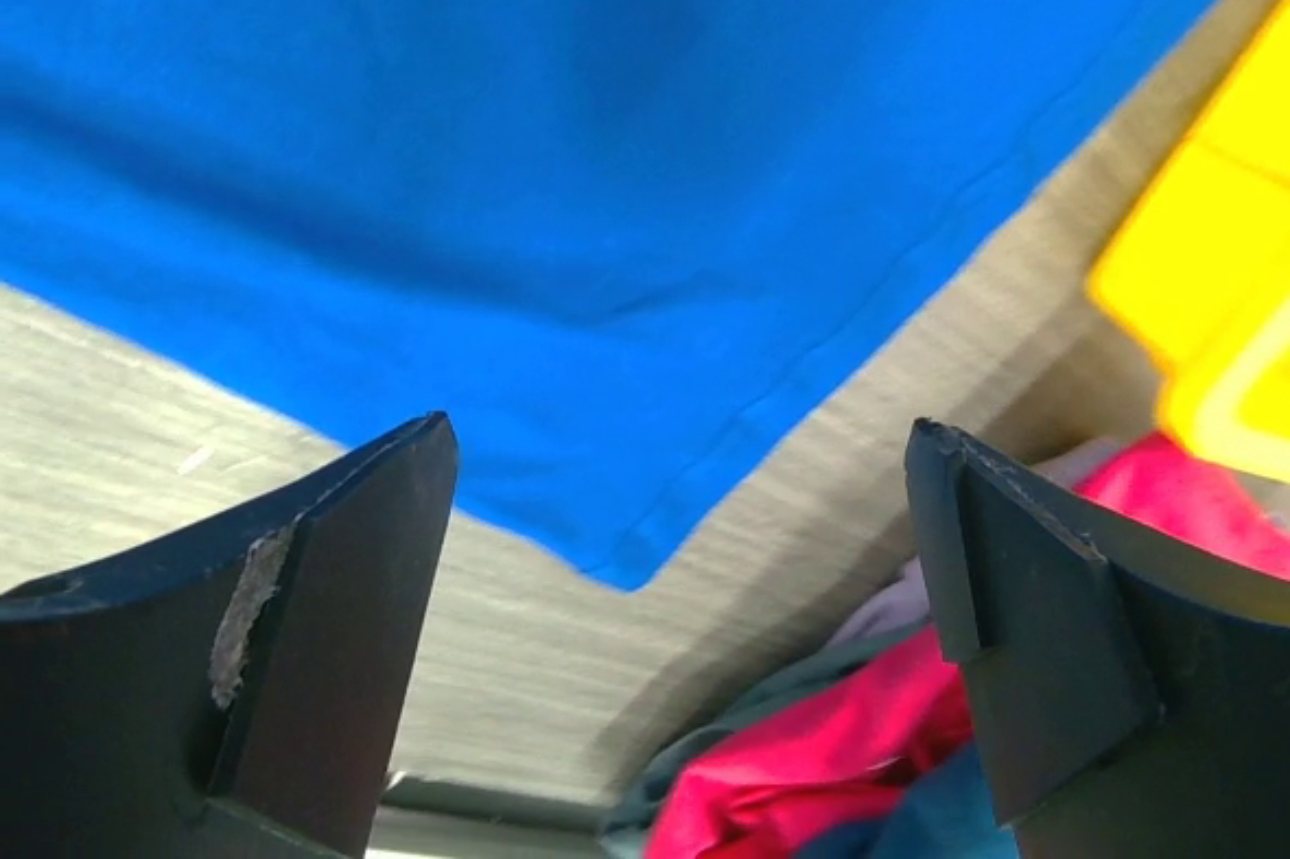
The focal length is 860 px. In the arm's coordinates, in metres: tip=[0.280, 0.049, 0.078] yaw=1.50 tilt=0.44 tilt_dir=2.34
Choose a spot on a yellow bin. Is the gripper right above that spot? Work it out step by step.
Yellow bin: at (1247, 269)
Where the gripper would land: (606, 275)
Gap right in the picture ~ 0.143 m
Gap up in the picture ~ 0.003 m
Picture right, in the arm's axes = (cos(yaw), sin(yaw)) = (cos(1.50), sin(1.50)) = (0.071, 0.997)
Picture up, in the arm's axes = (-sin(yaw), cos(yaw)) = (-0.997, 0.071)
Move = gap right * picture right + gap up * picture up = 0.143 * (0.071, 0.997) + 0.003 * (-0.997, 0.071) = (0.007, 0.143) m
Target = tip + move = (0.280, 0.049) + (0.007, 0.143) = (0.287, 0.192) m
Distance to move = sqrt(0.007**2 + 0.143**2) = 0.143 m
Lined up (within 0.02 m)? 0.143 >= 0.02, so no
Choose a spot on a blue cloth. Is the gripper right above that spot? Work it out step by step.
Blue cloth: at (576, 132)
Where the gripper would land: (606, 275)
Gap right in the picture ~ -0.005 m
Gap up in the picture ~ 0.036 m
Picture right, in the arm's axes = (cos(yaw), sin(yaw)) = (cos(1.50), sin(1.50)) = (0.071, 0.997)
Picture up, in the arm's axes = (-sin(yaw), cos(yaw)) = (-0.997, 0.071)
Move = gap right * picture right + gap up * picture up = -0.005 * (0.071, 0.997) + 0.036 * (-0.997, 0.071) = (-0.036, -0.002) m
Target = tip + move = (0.280, 0.049) + (-0.036, -0.002) = (0.244, 0.047) m
Distance to move = sqrt((-0.036)**2 + (-0.002)**2) = 0.036 m
Lined up (within 0.02 m)? 0.036 >= 0.02, so no
